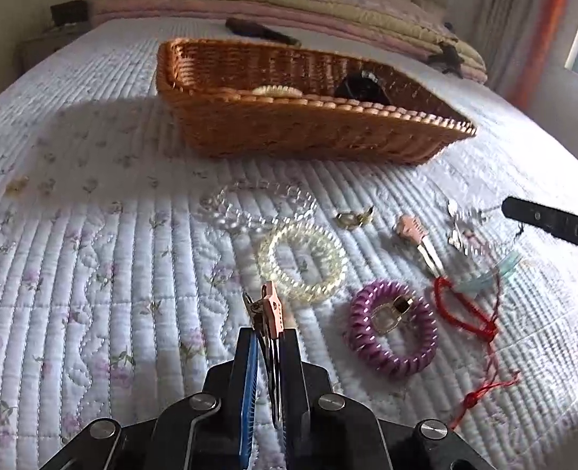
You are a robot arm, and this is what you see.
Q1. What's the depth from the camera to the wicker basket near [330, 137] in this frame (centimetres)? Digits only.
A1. 25.1

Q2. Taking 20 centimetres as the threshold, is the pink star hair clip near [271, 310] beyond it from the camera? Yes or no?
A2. No

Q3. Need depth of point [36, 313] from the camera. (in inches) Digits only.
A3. 4.8

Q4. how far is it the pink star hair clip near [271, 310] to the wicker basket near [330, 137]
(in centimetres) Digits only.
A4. 16.5

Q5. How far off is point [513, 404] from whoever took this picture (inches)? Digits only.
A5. 5.5

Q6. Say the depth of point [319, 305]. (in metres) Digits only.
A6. 0.165

